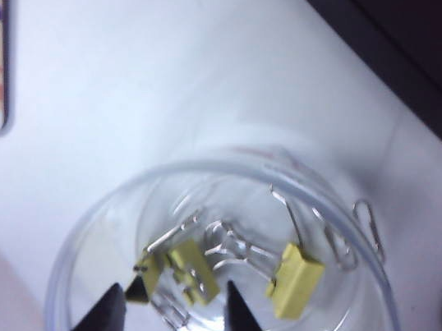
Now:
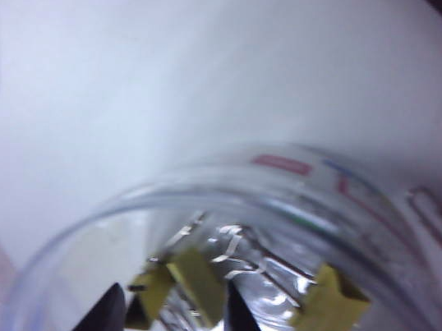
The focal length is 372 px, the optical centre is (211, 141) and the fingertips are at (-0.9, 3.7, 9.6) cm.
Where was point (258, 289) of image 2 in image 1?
[242, 272]
